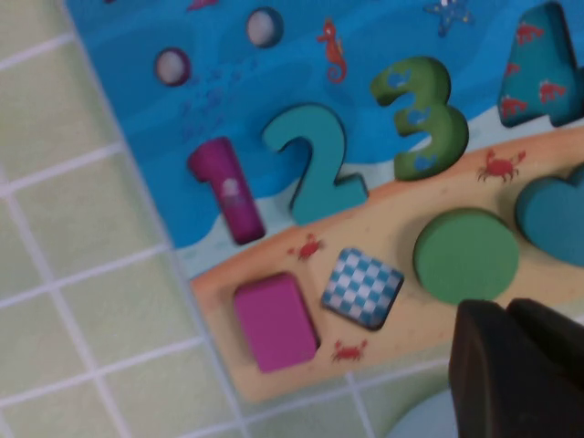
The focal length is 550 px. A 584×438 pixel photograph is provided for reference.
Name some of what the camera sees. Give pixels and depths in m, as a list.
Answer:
- green circle (464, 255): 0.192 m

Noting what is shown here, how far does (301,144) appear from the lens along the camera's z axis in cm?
19.0

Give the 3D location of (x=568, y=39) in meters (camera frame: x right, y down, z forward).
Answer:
(0.089, -0.060, 0.180)

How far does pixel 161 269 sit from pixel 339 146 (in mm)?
84

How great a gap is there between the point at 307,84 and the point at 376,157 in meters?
0.034

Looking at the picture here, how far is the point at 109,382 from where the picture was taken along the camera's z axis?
22.6cm

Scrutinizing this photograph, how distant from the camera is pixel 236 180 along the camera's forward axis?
0.197 metres

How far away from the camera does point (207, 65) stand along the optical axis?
188mm

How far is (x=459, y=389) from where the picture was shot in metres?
0.112

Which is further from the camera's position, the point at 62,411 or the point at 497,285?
the point at 62,411

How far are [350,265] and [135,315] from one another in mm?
87

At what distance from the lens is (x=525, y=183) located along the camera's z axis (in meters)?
0.188

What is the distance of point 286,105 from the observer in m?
0.187

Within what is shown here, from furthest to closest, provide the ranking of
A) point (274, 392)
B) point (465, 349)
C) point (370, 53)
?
point (274, 392) → point (370, 53) → point (465, 349)

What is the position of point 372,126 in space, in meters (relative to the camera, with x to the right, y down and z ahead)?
(0.027, -0.033, 0.188)

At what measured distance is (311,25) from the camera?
0.598 ft

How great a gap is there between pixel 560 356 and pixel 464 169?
4.16 inches

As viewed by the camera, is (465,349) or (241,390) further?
(241,390)
